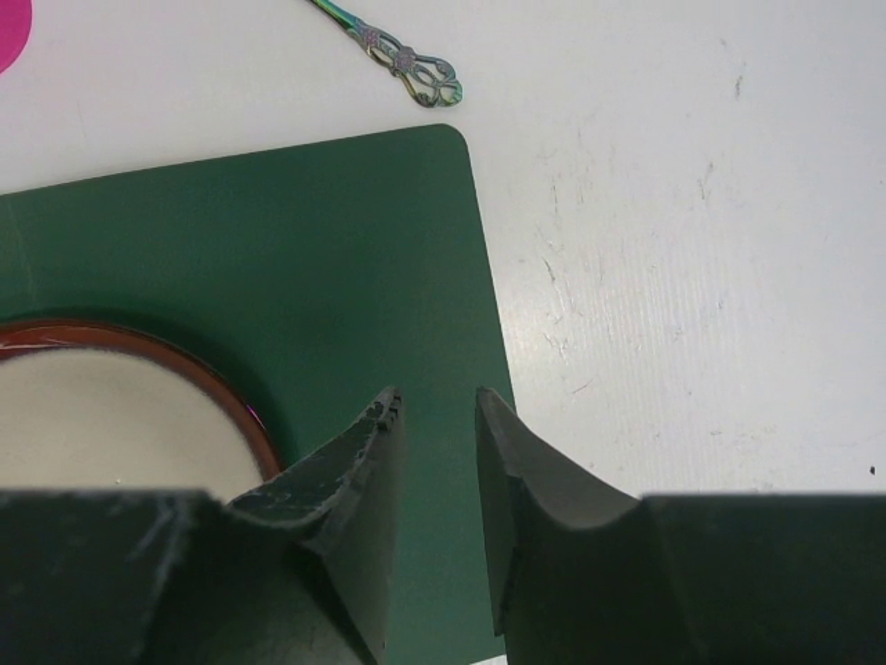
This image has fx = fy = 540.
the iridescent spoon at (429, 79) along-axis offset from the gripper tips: 20 centimetres.
